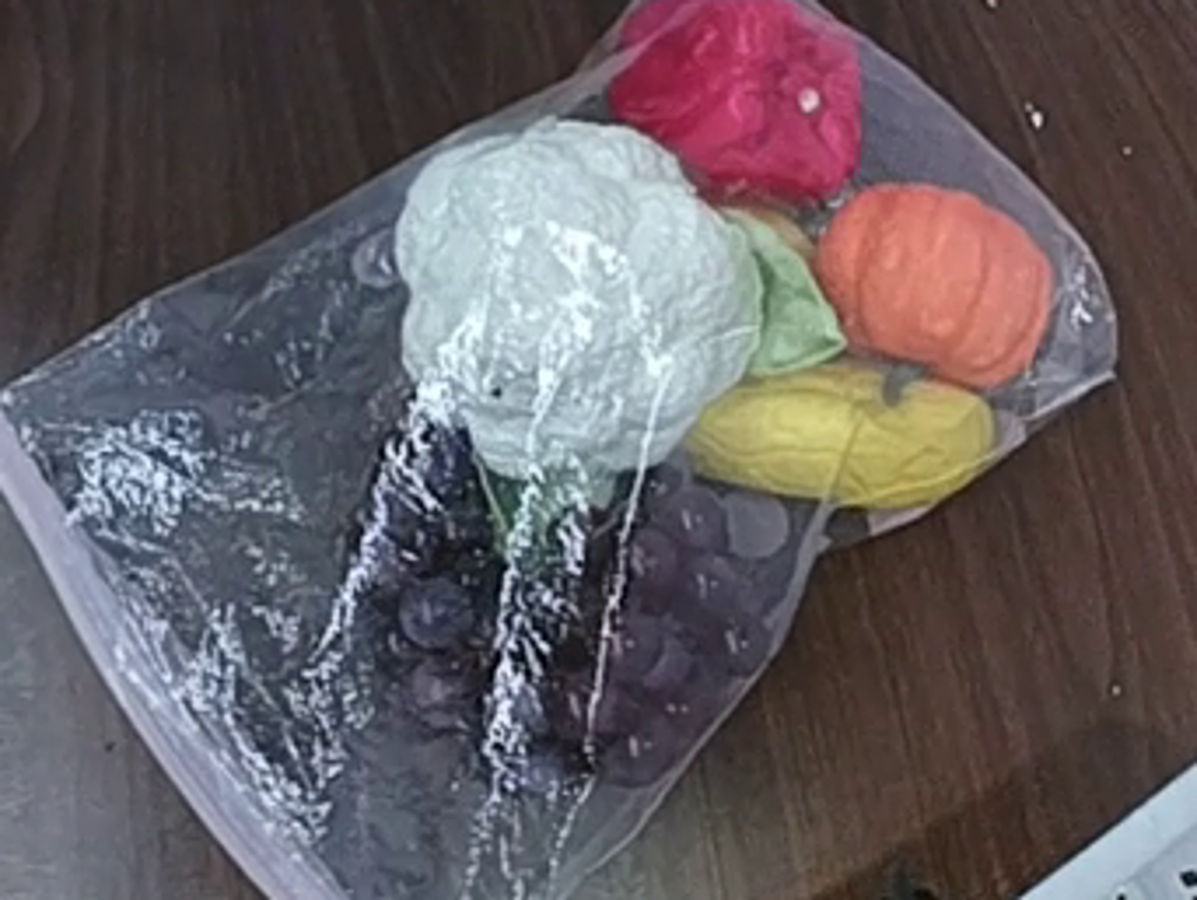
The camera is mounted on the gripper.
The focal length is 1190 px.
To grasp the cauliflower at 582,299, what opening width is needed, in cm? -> 10.0 cm
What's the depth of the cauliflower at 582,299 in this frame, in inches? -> 12.8 in
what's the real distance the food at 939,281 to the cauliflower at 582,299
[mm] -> 110 mm
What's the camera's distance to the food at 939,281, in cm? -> 34.5 cm
